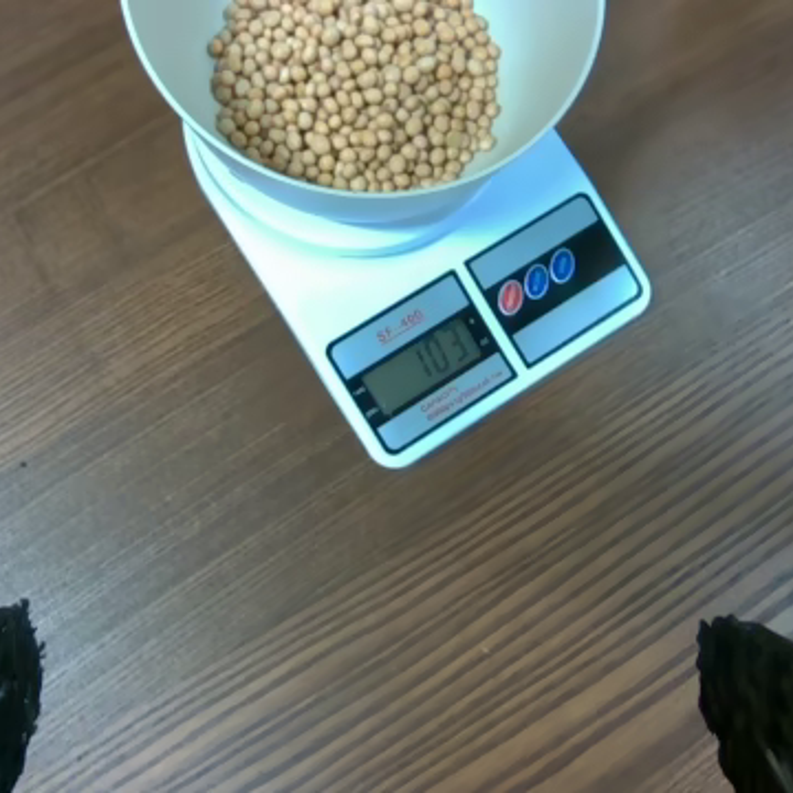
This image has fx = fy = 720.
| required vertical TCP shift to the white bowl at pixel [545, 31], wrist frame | Up: 0.08 m. |
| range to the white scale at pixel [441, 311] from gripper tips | 0.23 m. |
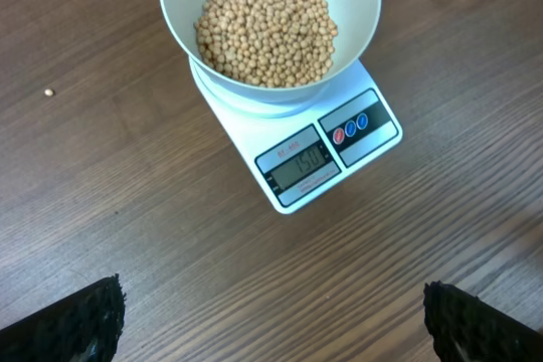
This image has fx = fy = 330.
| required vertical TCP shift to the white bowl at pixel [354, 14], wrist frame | Up: 0.08 m. |
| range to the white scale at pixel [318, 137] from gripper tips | 0.24 m. |
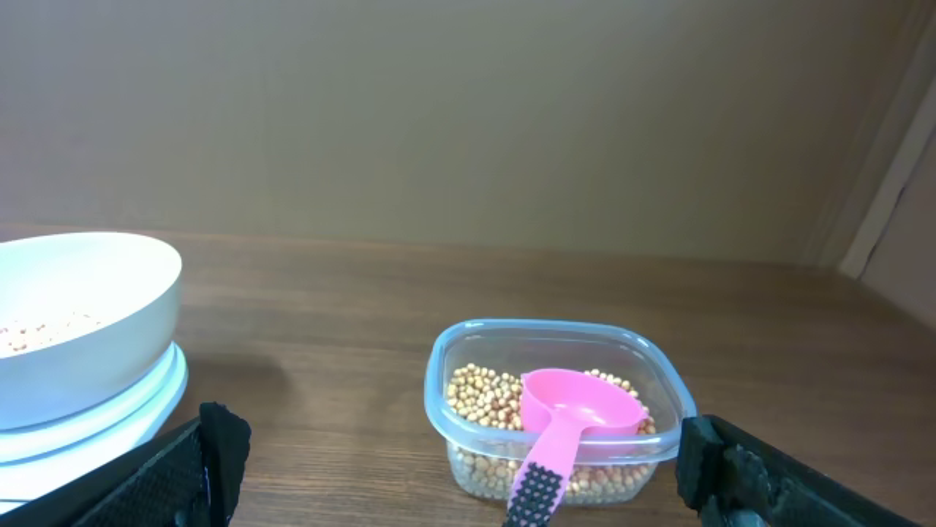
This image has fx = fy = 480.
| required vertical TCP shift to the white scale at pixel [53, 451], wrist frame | Down: 0.14 m. |
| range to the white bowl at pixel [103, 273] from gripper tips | 0.40 m. |
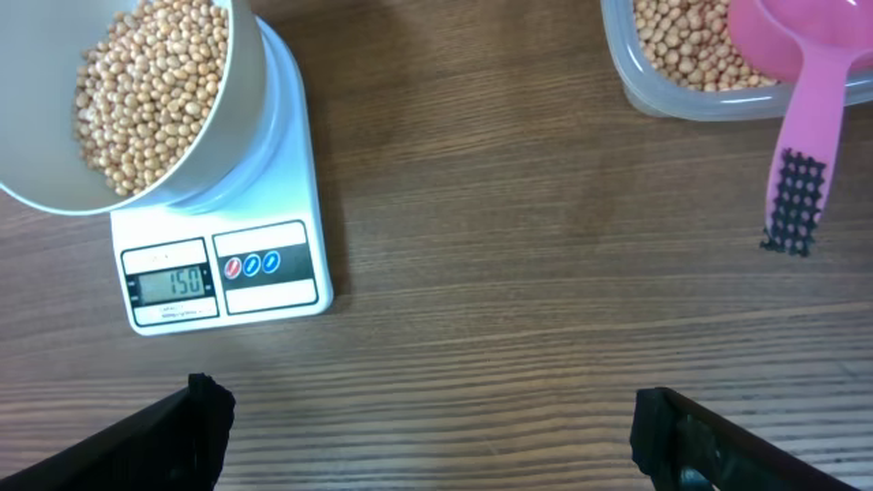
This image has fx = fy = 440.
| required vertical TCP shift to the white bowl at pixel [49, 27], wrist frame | Up: 0.08 m. |
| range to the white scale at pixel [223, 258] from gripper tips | 0.24 m. |
